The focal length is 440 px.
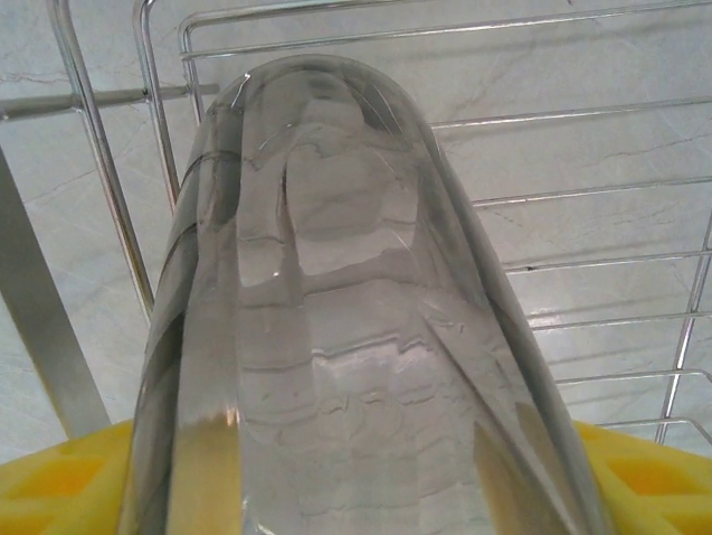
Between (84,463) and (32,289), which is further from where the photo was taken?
(32,289)

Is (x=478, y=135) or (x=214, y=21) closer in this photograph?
(x=214, y=21)

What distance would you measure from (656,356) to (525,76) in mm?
169

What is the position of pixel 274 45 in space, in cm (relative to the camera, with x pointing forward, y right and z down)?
(16.1, -3.0, -8.2)

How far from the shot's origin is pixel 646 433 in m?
0.261

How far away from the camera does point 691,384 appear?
24.9 cm

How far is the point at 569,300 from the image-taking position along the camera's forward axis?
0.218m

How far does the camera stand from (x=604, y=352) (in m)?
0.233

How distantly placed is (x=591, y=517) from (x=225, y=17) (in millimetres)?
176

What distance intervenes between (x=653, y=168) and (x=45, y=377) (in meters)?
0.299

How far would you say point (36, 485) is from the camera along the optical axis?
0.063 m

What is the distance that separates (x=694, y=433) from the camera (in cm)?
26.5

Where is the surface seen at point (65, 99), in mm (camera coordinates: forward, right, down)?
(161, -109, -63)

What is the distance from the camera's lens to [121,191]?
0.176m

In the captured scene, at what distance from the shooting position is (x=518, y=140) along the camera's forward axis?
0.601ft

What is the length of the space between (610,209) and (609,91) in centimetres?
5.2

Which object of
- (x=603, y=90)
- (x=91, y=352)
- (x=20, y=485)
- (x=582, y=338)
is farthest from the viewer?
(x=582, y=338)

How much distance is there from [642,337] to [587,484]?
20.4 cm

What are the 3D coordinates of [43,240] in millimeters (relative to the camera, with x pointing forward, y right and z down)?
(181, -132, -12)

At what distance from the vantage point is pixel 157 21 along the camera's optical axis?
0.154 meters

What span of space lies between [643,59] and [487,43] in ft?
0.212

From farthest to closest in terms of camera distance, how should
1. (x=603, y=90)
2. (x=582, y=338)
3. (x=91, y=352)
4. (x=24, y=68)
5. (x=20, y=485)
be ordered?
1. (x=582, y=338)
2. (x=91, y=352)
3. (x=603, y=90)
4. (x=24, y=68)
5. (x=20, y=485)
